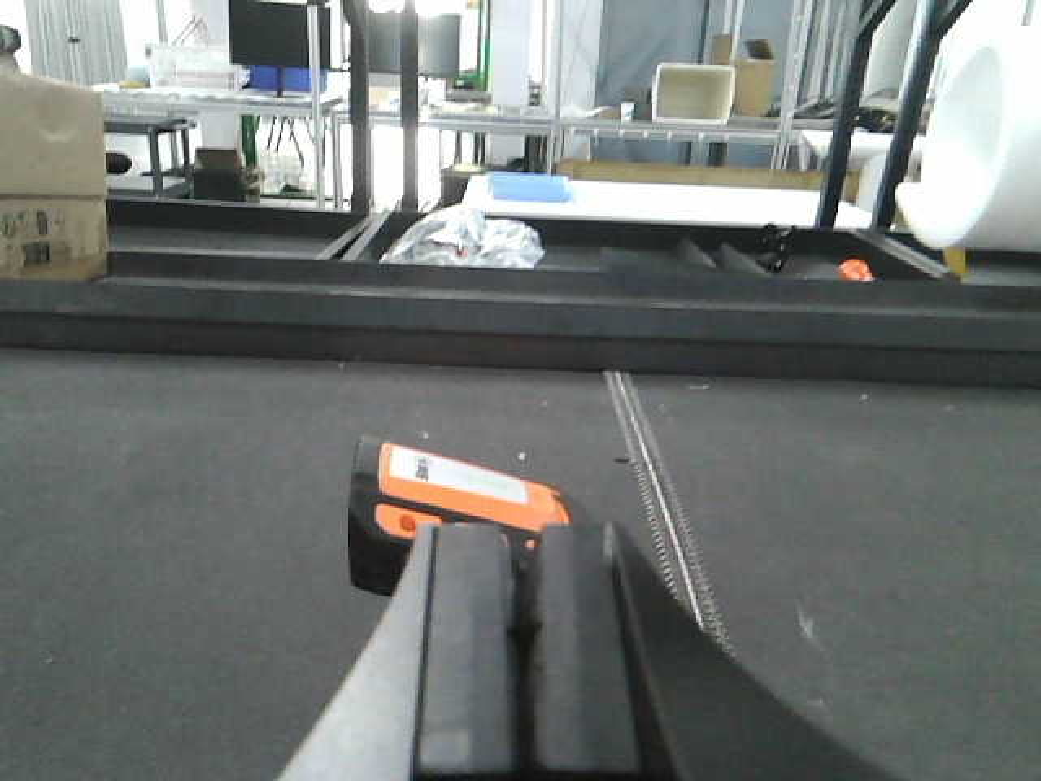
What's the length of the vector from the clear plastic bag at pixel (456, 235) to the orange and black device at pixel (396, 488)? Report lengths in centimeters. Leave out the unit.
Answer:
137.4
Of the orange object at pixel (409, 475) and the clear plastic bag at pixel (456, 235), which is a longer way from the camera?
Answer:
clear plastic bag
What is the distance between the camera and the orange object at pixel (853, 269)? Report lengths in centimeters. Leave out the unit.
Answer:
167.7
